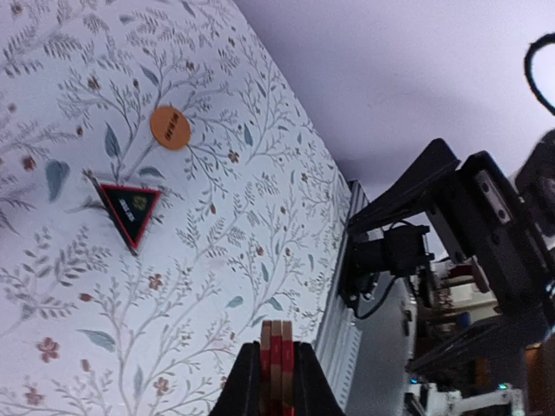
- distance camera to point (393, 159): 24.2 in
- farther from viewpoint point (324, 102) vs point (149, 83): point (324, 102)
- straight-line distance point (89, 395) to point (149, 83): 11.2 in
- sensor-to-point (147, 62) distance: 10.6 in
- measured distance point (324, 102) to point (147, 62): 15.1 in
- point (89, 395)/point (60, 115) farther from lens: point (60, 115)
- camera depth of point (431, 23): 16.1 in
